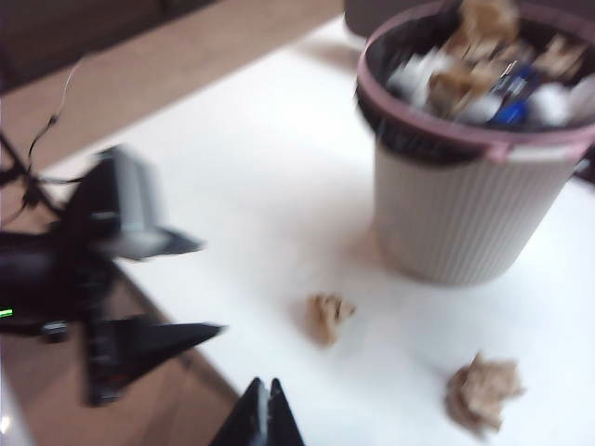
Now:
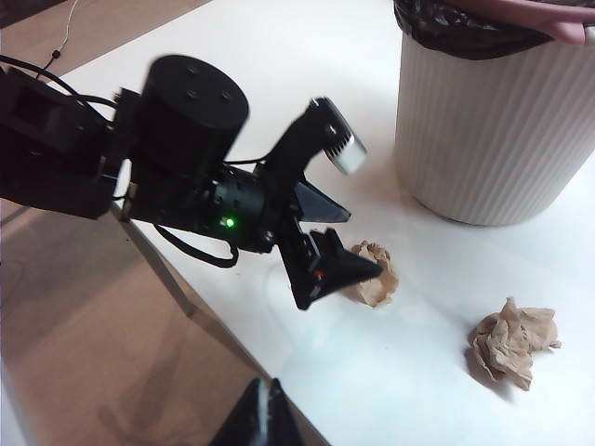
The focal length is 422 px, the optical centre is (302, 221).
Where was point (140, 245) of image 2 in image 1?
[142, 306]
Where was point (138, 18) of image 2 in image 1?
[132, 84]
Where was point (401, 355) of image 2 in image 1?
[390, 406]
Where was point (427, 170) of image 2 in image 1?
[403, 241]
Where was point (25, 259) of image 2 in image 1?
hidden
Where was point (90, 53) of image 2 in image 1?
[86, 118]
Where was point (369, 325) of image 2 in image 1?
[361, 380]
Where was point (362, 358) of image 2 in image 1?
[356, 410]
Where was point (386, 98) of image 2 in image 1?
[366, 171]
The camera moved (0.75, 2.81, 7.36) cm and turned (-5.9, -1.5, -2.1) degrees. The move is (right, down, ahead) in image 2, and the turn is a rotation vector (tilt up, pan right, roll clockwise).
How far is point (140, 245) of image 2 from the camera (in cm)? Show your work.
In image 1: (142, 306)
Lens distortion: small
Without the rotation = (142, 306) rotated by (5.9, 1.5, 2.1) degrees = (155, 255)
Shift in x = 155 - 140 = 15 px
Pixels from centre = 155 - 302 = -147 px
Depth = (focal length * move right - pixels from centre * move ahead) / shift = (422 * 0.75 - (-147) * 7.36) / 15 = (316.5 - (-1081.92)) / 15 = 1398.42 / 15 = 93.2 cm
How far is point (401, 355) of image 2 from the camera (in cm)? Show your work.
In image 1: (390, 406)
Lens distortion: small
Without the rotation = (390, 406) rotated by (5.9, 1.5, 2.1) degrees = (392, 360)
Shift in x = 392 - 401 = -9 px, too small to triangulate
Depth: about 39.1 cm
